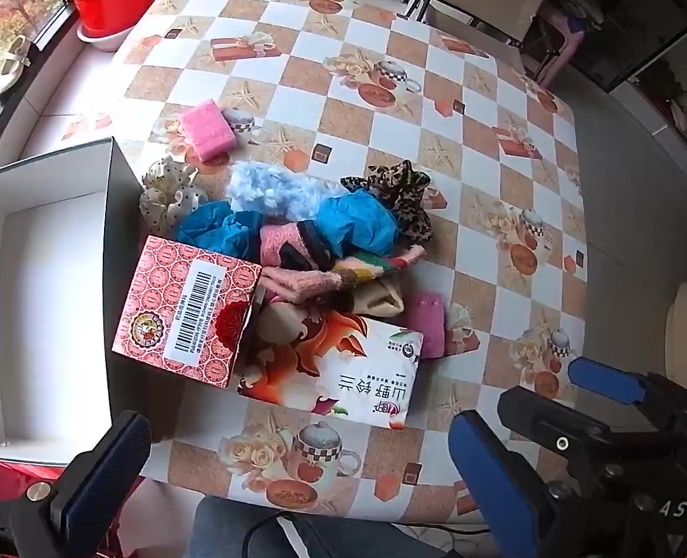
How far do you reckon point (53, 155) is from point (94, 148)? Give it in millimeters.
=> About 45 mm.
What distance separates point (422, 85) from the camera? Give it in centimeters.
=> About 46.9 cm.
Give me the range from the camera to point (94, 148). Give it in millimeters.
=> About 254 mm.
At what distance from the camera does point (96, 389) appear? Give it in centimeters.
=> About 28.4 cm.
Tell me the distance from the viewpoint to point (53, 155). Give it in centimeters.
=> About 23.7 cm.
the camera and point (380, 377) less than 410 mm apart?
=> Yes.
